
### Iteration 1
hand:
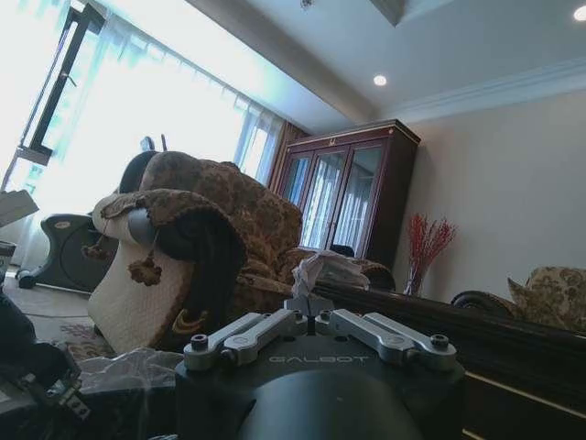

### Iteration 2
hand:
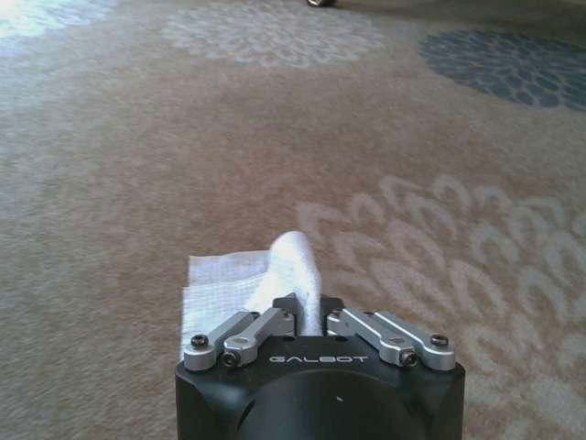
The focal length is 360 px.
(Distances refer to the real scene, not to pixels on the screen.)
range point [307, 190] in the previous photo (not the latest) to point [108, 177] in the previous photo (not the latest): 1.93 metres
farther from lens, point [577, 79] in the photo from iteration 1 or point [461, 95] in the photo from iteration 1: Point [461, 95] in the photo from iteration 1
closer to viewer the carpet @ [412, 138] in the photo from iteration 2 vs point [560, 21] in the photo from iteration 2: The carpet @ [412, 138] in the photo from iteration 2
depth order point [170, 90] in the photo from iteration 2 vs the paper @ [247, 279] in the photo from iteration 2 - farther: Point [170, 90] in the photo from iteration 2
